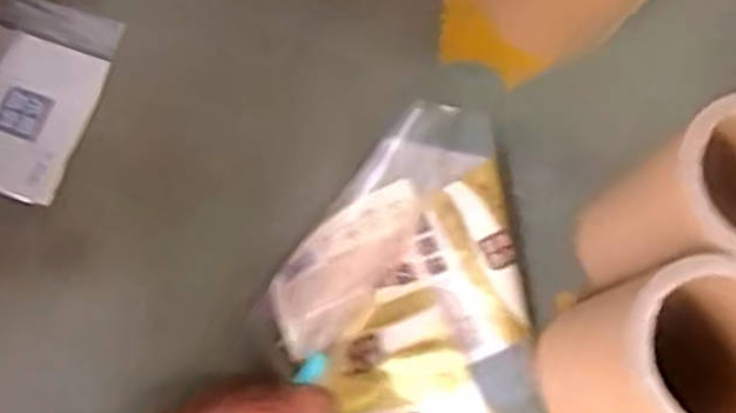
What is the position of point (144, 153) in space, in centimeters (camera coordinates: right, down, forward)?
(-16.8, -4.0, 64.2)

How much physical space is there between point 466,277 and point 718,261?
0.20 metres

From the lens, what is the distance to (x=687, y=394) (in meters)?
0.42

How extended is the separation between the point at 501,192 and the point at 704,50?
0.23 meters

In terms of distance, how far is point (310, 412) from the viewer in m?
0.53

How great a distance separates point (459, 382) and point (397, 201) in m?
0.13

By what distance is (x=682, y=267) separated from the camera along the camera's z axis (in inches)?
17.25

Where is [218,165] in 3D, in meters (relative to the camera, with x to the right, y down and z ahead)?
(-0.112, -0.032, 0.642)

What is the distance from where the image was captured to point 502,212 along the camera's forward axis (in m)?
0.61

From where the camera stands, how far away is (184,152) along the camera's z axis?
64.4 centimetres

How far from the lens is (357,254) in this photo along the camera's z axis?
577 millimetres

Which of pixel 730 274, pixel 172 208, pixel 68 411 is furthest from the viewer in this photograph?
pixel 172 208

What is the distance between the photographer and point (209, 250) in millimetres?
621

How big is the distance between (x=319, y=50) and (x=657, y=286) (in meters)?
0.33

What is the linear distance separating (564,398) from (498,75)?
9.28 inches

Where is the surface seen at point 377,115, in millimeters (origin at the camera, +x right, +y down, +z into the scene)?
(7, -69, 644)

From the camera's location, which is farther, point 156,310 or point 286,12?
point 286,12

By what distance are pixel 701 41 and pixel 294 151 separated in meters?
0.34

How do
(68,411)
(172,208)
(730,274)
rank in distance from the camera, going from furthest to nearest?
(172,208) → (68,411) → (730,274)

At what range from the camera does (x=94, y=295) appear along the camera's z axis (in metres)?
0.61

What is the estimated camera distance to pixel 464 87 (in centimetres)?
64.5

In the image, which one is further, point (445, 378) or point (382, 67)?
point (382, 67)

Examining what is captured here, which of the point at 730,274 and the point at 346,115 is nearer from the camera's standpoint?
the point at 730,274
